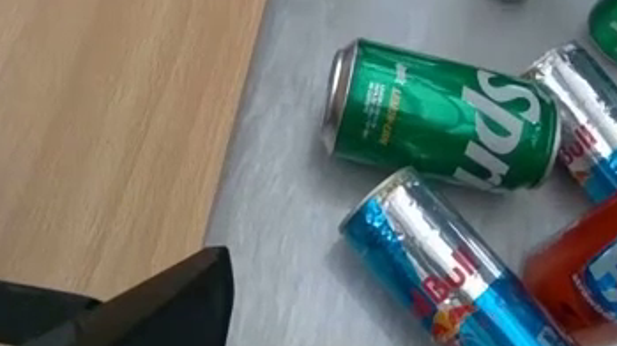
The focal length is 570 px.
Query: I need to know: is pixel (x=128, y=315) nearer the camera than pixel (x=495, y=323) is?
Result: yes
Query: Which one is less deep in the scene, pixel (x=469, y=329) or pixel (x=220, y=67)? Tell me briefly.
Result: The nearer one is pixel (x=469, y=329).
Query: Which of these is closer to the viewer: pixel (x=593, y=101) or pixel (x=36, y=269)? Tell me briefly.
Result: Closer: pixel (x=36, y=269)
